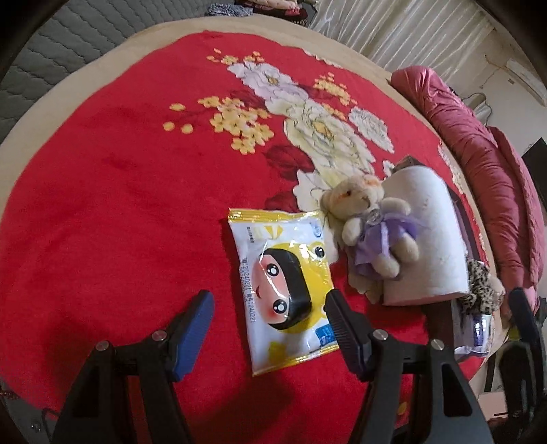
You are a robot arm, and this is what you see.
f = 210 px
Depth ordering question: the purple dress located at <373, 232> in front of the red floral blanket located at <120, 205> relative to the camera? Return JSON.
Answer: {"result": false}
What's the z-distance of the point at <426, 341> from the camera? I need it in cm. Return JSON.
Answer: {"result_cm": 16.8}
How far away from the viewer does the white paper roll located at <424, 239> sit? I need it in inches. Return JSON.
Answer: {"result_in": 5.4}
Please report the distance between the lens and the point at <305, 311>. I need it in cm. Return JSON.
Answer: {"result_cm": 12.8}
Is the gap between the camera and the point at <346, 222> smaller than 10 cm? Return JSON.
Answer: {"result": false}
